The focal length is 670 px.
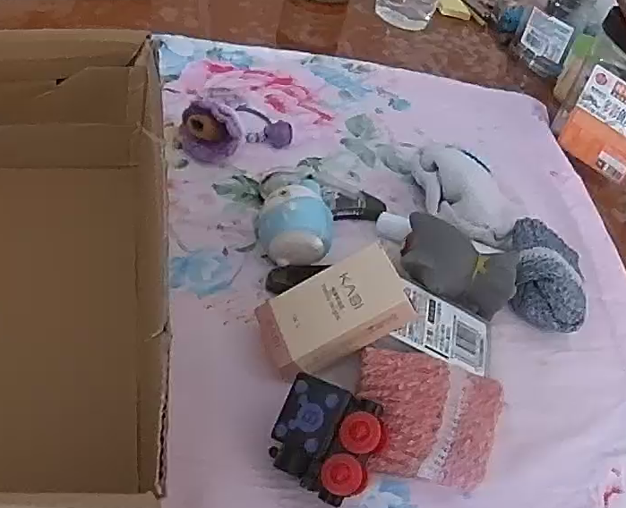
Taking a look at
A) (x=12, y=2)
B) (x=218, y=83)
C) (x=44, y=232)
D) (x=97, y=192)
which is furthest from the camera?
(x=12, y=2)

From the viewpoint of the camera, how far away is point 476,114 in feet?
1.972

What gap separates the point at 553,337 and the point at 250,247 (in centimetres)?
21.1

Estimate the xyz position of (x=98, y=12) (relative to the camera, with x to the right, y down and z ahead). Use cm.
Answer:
(-19.3, -24.2, 59.6)

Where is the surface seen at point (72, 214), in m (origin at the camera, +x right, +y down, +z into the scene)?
(-0.148, -0.028, 0.400)

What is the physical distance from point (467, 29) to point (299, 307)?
20.89 inches

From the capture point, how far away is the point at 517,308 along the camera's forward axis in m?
0.435

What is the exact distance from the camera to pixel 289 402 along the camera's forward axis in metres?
0.312

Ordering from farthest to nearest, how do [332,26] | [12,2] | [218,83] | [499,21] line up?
[499,21]
[332,26]
[12,2]
[218,83]

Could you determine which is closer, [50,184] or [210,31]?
[50,184]

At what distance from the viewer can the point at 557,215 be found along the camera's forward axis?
0.526 m

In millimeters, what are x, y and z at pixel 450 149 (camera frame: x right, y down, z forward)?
(99, -76, 466)

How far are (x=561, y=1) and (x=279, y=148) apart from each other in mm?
391

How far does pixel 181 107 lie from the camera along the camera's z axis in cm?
50.4

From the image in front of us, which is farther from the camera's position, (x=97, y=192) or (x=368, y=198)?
(x=368, y=198)

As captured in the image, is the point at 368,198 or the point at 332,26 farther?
the point at 332,26

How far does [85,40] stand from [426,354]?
268 millimetres

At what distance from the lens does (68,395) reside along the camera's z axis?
31.4 cm

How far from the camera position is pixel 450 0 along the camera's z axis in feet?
2.531

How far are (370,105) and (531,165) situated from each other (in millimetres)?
149

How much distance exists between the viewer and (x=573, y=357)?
426mm

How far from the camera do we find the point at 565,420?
0.388 meters

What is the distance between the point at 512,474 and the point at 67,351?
0.256 meters
